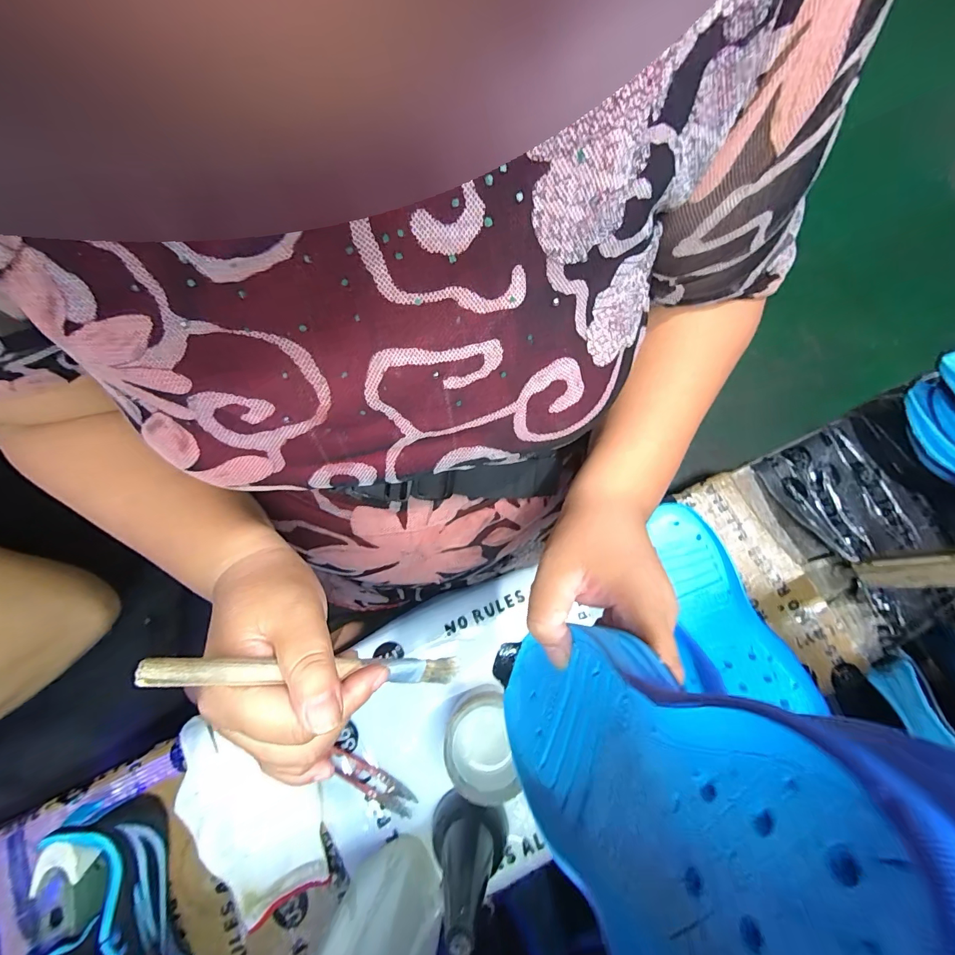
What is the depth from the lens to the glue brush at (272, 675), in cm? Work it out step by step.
Edges: (134, 673), (455, 673)
Physical size parallel to the image plane ~ 16.0 cm
Size in pixels = 455 - 134 = 321 px
Focal length ~ 410 px
Depth = focal length * physical size / size in pixels = 410 * 16.0 / 321 = 20.4 cm
